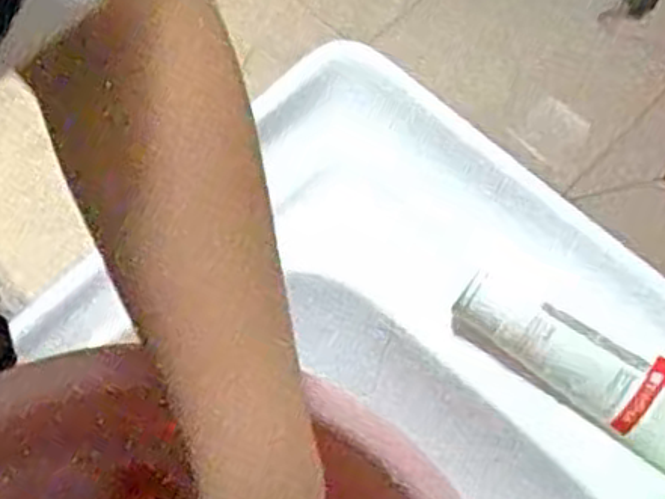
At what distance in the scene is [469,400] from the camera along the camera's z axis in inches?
23.05

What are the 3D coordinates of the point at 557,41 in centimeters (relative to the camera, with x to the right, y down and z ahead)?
(44.5, -41.5, 198.4)

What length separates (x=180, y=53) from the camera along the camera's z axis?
31.7cm

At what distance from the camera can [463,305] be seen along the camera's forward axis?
584mm

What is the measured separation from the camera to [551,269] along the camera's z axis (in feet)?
1.921

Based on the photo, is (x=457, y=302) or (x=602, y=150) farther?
(x=602, y=150)

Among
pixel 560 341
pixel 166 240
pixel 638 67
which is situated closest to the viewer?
pixel 166 240

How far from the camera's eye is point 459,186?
0.605 meters

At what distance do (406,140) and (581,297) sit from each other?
0.140 meters

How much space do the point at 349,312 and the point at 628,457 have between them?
176mm

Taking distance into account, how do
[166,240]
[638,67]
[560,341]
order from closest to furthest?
[166,240] → [560,341] → [638,67]

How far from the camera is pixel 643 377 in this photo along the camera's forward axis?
562 mm

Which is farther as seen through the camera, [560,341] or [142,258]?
[560,341]

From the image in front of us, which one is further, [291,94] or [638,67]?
[638,67]

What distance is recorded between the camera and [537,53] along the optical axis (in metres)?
2.011

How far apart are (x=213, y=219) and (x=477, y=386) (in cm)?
28.8

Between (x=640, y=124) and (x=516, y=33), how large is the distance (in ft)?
1.003

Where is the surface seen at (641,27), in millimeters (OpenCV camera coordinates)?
(587, -424, 1916)

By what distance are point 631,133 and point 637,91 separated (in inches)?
3.50

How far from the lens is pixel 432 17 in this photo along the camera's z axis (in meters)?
2.166

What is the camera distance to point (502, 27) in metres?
2.035

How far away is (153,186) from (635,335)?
0.346m

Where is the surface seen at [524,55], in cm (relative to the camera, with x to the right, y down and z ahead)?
(38.7, -39.7, 202.3)
